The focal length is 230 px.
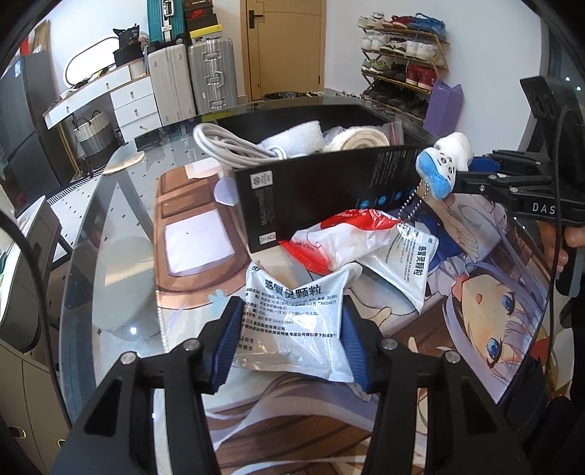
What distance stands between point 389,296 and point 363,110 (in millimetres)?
212

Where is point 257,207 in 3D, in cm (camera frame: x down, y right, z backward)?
(-2.3, -2.1, -14.2)

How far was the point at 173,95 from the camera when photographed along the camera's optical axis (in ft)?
4.147

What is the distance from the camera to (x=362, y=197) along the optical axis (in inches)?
6.95

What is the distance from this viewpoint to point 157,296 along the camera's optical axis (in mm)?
147

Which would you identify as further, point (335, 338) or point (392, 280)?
point (392, 280)

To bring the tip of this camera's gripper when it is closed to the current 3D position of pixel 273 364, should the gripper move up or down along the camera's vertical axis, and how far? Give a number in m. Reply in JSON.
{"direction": "down", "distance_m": 0.030}

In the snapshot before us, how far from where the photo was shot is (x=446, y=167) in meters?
0.128

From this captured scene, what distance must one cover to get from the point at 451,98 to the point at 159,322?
5.317 feet

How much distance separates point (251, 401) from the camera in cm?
10.4

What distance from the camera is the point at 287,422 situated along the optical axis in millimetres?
96

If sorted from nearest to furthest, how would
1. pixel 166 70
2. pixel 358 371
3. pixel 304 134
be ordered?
pixel 358 371
pixel 304 134
pixel 166 70

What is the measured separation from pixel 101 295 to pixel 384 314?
237mm

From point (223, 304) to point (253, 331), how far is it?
41 mm

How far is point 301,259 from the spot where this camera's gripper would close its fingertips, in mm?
35

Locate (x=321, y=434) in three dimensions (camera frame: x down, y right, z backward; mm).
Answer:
(106, 17, -90)

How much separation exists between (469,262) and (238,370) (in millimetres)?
218

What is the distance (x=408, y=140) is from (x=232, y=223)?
18.9cm

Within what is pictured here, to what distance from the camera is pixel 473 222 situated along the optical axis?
204mm

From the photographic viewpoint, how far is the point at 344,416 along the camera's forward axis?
0.318ft

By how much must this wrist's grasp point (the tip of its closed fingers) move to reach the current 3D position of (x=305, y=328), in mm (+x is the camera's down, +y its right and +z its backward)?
(11, 8, 16)

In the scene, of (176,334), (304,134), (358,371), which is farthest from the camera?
(304,134)

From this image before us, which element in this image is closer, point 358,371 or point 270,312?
point 358,371

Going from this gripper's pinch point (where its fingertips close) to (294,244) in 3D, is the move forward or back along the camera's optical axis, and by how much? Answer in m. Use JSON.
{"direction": "forward", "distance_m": 0.034}

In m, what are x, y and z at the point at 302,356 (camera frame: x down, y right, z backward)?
(0.060, 0.006, -0.108)

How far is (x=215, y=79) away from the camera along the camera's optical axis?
4.303 ft

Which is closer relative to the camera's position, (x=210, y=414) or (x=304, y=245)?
(x=210, y=414)
